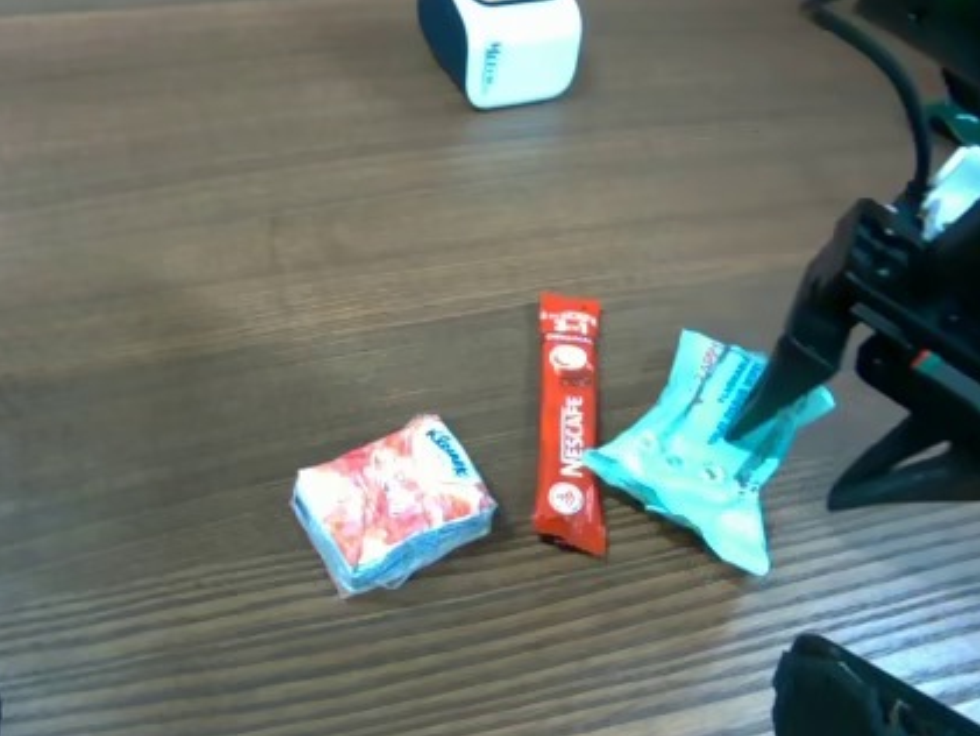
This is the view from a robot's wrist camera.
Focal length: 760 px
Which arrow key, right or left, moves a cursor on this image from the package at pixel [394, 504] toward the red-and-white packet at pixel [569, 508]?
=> Right.
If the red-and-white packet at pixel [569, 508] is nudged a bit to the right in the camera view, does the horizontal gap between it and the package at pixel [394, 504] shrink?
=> No.
